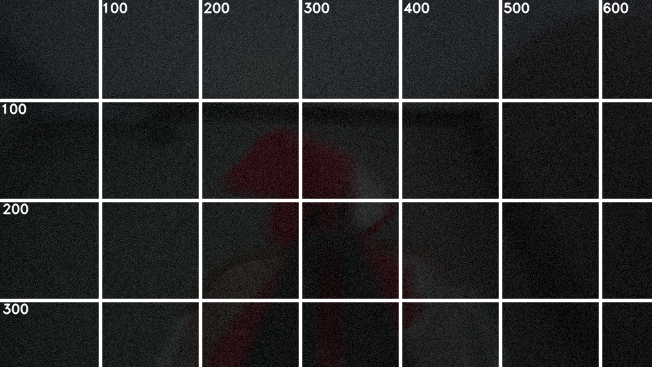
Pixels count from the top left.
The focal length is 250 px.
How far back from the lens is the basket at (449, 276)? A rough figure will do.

about 303 mm

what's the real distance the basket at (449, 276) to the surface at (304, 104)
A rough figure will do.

about 430 mm

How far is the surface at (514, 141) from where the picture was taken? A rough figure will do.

about 453 mm

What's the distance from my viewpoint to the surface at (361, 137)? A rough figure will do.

about 584 mm

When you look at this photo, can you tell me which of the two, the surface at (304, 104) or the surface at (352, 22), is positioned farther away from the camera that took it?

the surface at (304, 104)

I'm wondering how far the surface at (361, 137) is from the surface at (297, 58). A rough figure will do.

about 220 mm

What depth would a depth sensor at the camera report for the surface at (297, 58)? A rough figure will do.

about 454 mm

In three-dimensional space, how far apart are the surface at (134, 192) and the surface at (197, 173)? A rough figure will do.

about 110 mm

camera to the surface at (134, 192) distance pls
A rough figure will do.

about 435 mm

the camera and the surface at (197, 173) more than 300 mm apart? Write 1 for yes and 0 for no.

1

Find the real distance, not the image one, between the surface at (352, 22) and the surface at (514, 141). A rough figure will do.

about 362 mm

